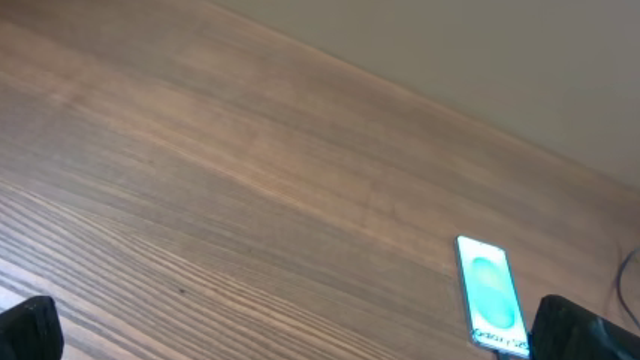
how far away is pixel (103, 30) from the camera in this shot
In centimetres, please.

65.3 centimetres

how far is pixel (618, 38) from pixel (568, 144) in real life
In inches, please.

8.0 inches

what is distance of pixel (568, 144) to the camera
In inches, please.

34.2 inches

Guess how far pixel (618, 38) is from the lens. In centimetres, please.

73.5 centimetres

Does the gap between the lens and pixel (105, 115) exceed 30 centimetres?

Yes

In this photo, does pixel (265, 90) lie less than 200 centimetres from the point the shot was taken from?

Yes

